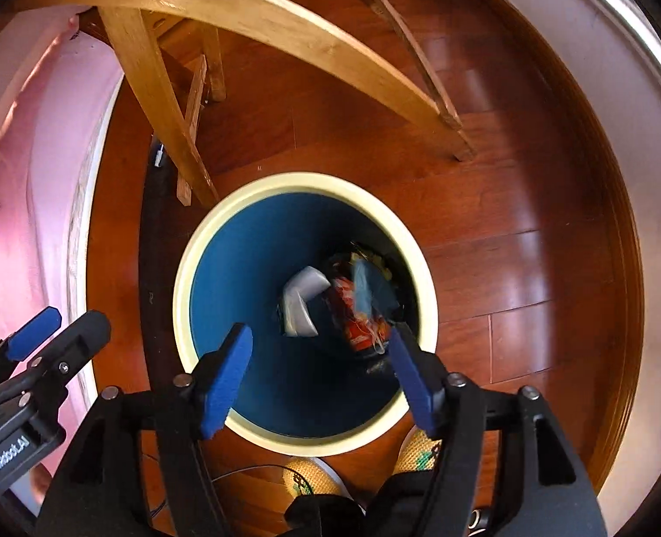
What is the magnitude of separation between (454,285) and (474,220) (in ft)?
0.388

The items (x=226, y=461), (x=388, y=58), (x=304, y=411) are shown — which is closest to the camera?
(x=304, y=411)

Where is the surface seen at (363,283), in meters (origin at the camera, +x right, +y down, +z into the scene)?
(0.045, 0.021, 0.364)

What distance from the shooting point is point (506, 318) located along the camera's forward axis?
38.9cm

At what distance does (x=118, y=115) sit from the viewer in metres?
0.320

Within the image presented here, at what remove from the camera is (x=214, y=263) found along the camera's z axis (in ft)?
0.856

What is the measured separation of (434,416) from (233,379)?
73 mm

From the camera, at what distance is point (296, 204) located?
0.265 meters

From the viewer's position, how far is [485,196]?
1.335 ft

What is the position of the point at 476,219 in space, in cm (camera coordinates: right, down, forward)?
(25.3, -8.2, 41.2)

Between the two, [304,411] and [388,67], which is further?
[304,411]

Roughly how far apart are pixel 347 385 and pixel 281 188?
0.834 feet

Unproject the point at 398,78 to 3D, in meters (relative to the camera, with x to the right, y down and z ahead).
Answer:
(0.071, -0.189, 0.214)

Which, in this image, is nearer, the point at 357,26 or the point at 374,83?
the point at 374,83

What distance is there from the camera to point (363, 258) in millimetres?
370

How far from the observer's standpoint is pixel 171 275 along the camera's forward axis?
55.0 centimetres

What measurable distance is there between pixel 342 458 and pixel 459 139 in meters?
0.618

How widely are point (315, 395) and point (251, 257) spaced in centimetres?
18.7

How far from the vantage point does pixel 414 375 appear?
0.084 meters

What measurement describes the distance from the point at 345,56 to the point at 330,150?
0.314 metres

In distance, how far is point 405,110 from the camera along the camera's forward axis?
26.5 centimetres

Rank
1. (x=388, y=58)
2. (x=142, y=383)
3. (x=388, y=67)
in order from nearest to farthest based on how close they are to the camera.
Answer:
(x=388, y=67) < (x=142, y=383) < (x=388, y=58)

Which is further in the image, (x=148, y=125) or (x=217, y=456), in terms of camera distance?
(x=217, y=456)
